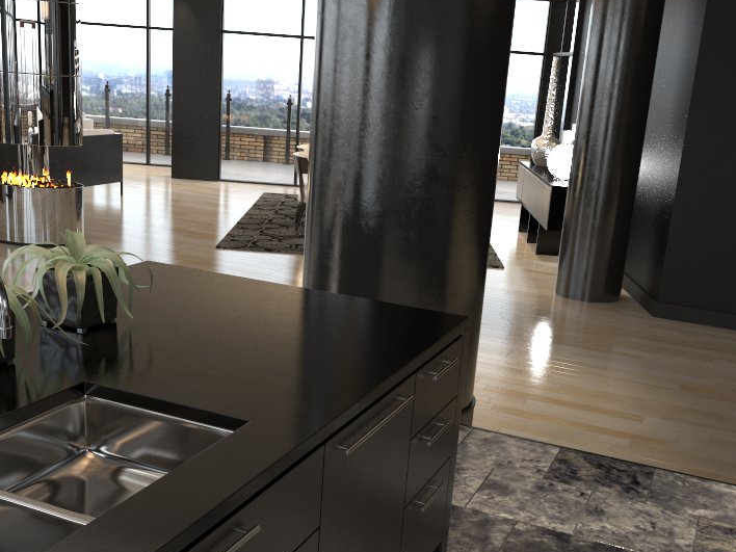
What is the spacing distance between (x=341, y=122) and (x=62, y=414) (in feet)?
7.12

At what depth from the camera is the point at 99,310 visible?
94.5 inches

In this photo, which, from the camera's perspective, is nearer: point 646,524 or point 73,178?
point 646,524

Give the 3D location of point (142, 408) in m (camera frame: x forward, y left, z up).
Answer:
(1.96, 0.48, -0.28)

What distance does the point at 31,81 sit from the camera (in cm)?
782

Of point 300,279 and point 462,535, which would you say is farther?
point 300,279

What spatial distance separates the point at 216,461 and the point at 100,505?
14.0 inches

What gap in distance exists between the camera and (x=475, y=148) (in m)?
3.98

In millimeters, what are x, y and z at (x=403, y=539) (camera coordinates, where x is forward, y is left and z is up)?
(2483, -99, -722)

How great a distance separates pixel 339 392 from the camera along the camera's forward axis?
6.73ft

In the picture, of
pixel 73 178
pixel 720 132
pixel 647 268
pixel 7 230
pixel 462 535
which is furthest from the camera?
pixel 73 178

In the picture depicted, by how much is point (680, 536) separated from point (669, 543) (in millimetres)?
75

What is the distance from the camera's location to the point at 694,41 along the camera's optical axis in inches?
273

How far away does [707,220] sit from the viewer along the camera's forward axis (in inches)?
276

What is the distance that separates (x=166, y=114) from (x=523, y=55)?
17.8 feet

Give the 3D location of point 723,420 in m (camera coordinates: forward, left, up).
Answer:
(5.09, -1.98, -0.81)

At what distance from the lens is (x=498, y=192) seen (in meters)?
13.1

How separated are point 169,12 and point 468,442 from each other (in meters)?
11.4

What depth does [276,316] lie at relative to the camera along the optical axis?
8.60ft

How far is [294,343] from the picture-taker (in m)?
2.38

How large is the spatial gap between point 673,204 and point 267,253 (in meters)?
3.63

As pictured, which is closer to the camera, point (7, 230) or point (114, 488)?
point (114, 488)

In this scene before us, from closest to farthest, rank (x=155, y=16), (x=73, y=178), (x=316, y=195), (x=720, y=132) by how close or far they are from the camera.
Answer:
(x=316, y=195)
(x=720, y=132)
(x=73, y=178)
(x=155, y=16)
